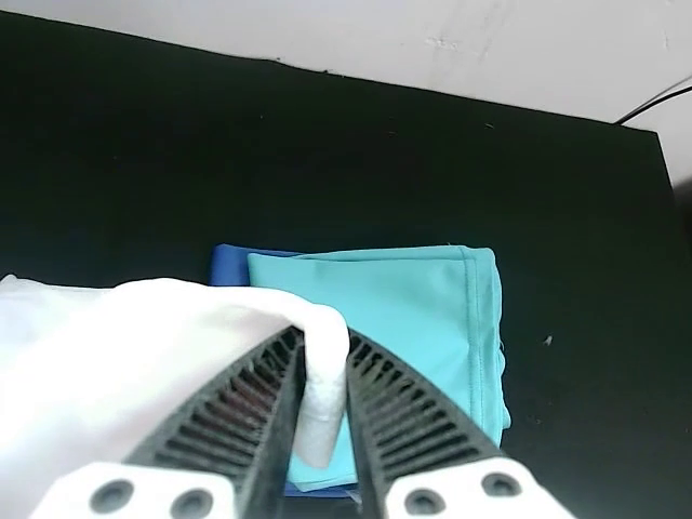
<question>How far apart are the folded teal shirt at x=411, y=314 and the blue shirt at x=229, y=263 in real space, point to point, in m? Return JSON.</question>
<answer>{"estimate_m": 0.131}</answer>
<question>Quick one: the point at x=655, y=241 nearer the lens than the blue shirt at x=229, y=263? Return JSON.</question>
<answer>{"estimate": false}</answer>
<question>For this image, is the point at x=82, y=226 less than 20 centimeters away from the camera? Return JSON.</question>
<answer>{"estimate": false}</answer>
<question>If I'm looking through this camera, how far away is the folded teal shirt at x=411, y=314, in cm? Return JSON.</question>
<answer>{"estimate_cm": 34.4}</answer>
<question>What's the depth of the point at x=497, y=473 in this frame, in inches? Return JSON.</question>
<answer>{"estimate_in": 3.1}</answer>
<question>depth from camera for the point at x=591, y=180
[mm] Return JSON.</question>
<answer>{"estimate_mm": 470}</answer>
